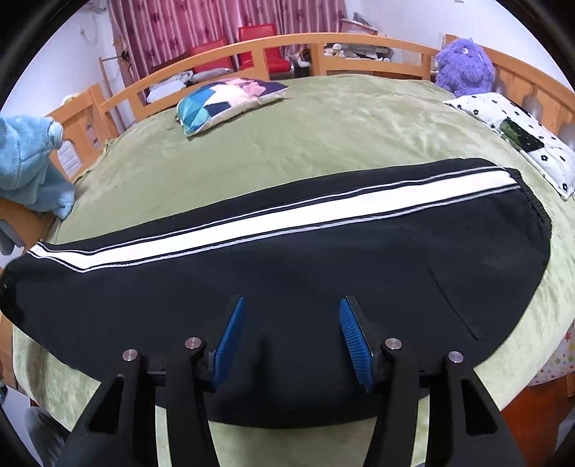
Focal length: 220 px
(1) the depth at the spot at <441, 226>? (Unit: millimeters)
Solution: approx. 207 millimeters
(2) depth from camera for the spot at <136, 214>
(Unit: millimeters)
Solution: approx. 338 millimeters
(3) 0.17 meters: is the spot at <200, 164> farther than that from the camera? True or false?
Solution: true
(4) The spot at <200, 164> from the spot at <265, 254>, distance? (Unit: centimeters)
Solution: approx. 30 centimeters
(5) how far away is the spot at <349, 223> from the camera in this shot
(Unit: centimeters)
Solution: approx. 23 centimeters
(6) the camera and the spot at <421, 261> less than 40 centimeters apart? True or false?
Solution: true
